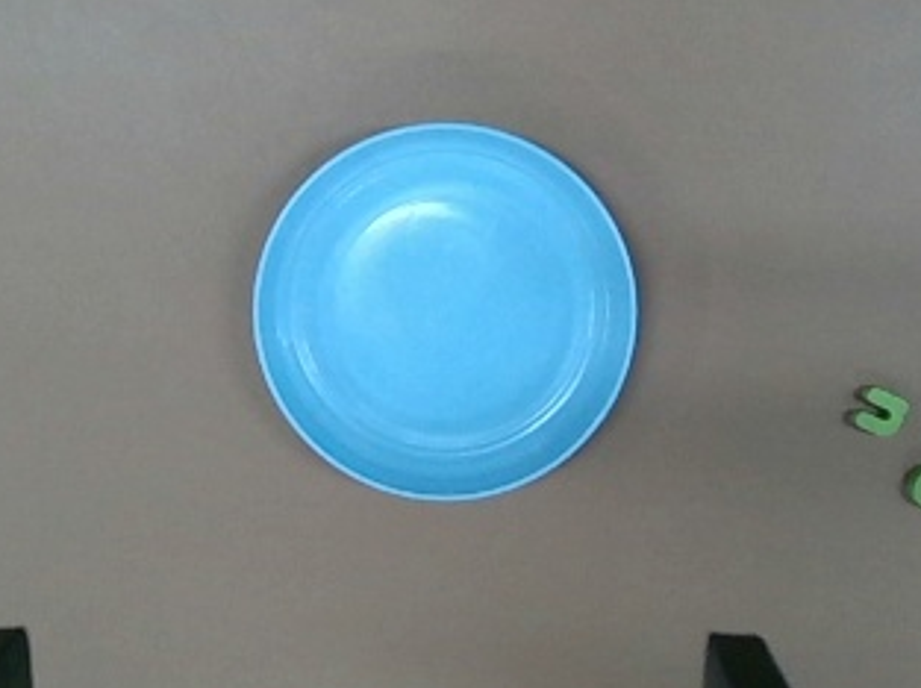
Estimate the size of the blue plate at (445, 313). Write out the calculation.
True size ≈ 20.0 cm
Edge pixels: (251, 313), (637, 313)
Size in pixels = 637 - 251 = 386 px
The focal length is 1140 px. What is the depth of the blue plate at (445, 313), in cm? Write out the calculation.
Distance from the camera = focal length × true size / size in pixels = 1140 × 20.0 / 386 = 59.1 cm
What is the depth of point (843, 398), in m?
0.620
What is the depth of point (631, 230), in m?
0.611
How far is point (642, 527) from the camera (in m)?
0.631
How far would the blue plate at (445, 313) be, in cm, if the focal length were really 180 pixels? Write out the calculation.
Distance from the camera = focal length × true size / size in pixels = 180 × 20.0 / 386 = 9.3 cm
